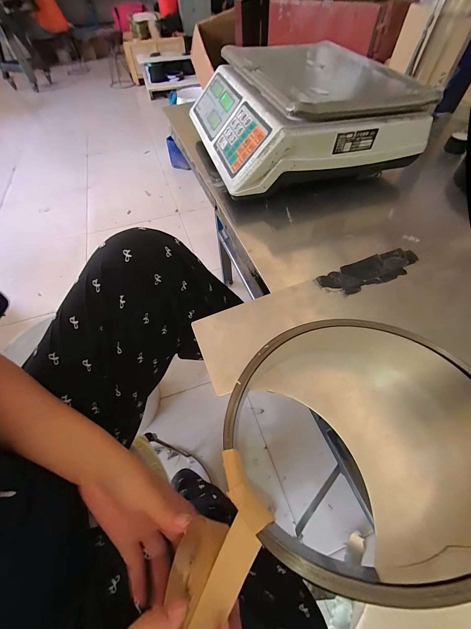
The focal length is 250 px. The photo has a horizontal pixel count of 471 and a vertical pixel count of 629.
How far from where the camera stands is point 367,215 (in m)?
0.484

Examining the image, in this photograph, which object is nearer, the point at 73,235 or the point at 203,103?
the point at 203,103

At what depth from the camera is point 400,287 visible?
28.7cm

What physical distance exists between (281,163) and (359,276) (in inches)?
7.54

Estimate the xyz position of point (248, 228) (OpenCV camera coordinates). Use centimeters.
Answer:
(2.2, -14.8, 42.6)

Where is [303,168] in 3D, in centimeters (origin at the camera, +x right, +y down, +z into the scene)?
(9.9, -21.3, 35.9)

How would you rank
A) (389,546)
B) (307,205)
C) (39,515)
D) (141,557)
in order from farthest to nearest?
(307,205) > (39,515) > (141,557) > (389,546)

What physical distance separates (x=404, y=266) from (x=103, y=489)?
0.424 metres

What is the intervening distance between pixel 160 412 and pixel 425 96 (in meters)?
1.063

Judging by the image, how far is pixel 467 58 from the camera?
0.509 meters

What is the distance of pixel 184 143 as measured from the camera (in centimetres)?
57.6

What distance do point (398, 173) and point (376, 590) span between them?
2.924 feet

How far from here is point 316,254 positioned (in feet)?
1.669

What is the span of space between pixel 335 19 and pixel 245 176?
0.909m

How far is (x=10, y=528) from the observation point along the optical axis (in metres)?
0.290

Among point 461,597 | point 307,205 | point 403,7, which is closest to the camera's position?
point 461,597

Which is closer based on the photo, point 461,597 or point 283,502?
point 461,597

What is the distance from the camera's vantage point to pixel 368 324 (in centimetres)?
20.9

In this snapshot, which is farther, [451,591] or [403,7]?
[403,7]

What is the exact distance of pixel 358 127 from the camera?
338 millimetres

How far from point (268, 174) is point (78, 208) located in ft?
5.942

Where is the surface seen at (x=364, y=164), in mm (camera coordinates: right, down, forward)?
(200, -233, 383)

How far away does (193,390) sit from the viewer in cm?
97.5
